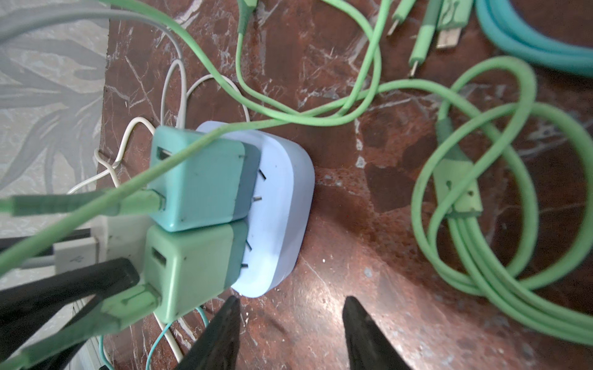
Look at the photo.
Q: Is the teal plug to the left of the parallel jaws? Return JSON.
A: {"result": true}
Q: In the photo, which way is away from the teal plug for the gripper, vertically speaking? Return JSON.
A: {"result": "down"}
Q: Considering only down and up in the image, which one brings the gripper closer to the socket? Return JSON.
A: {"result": "up"}
